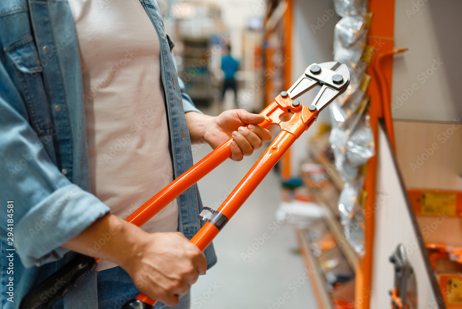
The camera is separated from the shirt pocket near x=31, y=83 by 69.2 centimeters.
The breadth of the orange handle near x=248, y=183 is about 2.9 centimeters.
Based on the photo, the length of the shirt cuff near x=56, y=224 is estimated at 14.0 centimeters.
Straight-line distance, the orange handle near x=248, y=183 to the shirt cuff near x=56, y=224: 33.4 centimeters.
